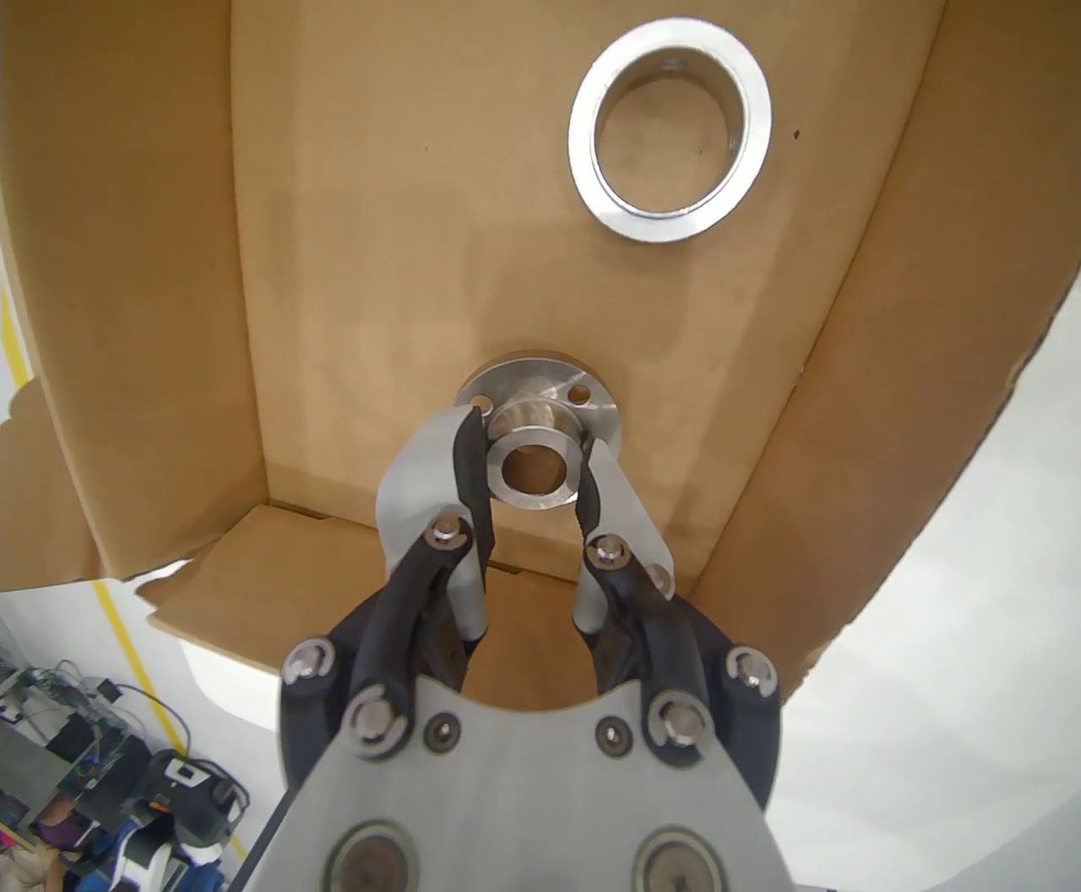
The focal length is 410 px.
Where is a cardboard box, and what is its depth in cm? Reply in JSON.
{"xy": [275, 224], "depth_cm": 14.0}
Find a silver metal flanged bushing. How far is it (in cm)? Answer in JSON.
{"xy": [696, 51], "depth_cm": 9.0}
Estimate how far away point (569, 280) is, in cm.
12.7
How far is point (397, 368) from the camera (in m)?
0.15
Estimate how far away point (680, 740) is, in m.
0.06
